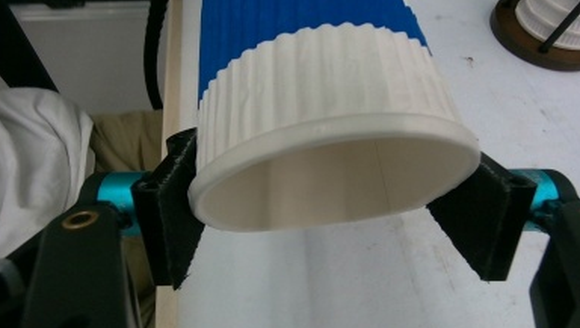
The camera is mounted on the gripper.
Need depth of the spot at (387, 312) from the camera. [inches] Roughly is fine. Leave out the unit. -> 8
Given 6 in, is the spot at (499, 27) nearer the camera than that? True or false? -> False
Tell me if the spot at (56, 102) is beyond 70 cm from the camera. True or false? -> False
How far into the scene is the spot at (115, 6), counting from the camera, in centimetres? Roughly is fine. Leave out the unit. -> 134
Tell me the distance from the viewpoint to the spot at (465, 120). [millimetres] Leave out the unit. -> 262
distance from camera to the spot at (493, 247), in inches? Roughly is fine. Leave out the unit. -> 3
